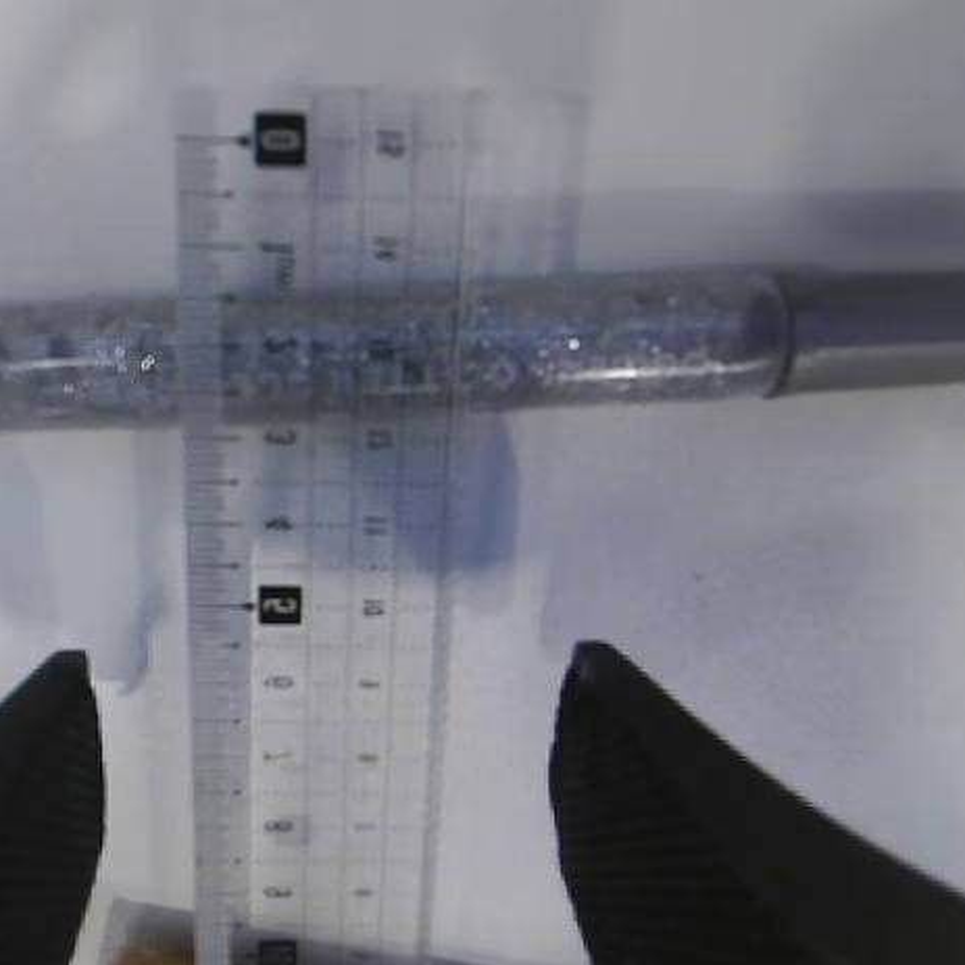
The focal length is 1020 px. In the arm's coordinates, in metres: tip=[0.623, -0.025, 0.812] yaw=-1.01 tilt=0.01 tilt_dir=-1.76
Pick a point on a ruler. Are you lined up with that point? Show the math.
Ruler: pixel (328, 540)
Where the gripper would land: (323, 675)
Error right in the picture ~ 0.000 m
Error up in the picture ~ 0.017 m
Picture right, in the arm's axes = (cos(yaw), sin(yaw)) = (cos(-1.01), sin(-1.01)) = (0.532, -0.847)
Picture up, in the arm's axes = (-sin(yaw), cos(yaw)) = (0.847, 0.532)
Move = error right * picture right + error up * picture up = 0.000 * (0.532, -0.847) + 0.017 * (0.847, 0.532) = (0.014, 0.009) m
Target = tip + move = (0.623, -0.025) + (0.014, 0.009) = (0.637, -0.016) m
Distance to move = sqrt(0.014**2 + 0.009**2) = 0.017 m
Lined up (within 0.02 m)? 0.017 < 0.02, so yes
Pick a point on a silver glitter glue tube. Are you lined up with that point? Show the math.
Silver glitter glue tube: pixel (372, 351)
Where the gripper would land: (323, 675)
Error right in the picture ~ 0.005 m
Error up in the picture ~ 0.040 m
Picture right, in the arm's axes = (cos(yaw), sin(yaw)) = (cos(-1.01), sin(-1.01)) = (0.532, -0.847)
Picture up, in the arm's axes = (-sin(yaw), cos(yaw)) = (0.847, 0.532)
Move = error right * picture right + error up * picture up = 0.005 * (0.532, -0.847) + 0.040 * (0.847, 0.532) = (0.037, 0.017) m
Target = tip + move = (0.623, -0.025) + (0.037, 0.017) = (0.660, -0.008) m
Distance to move = sqrt(0.037**2 + 0.017**2) = 0.041 m
Lined up (within 0.02 m)? 0.041 >= 0.02, so no
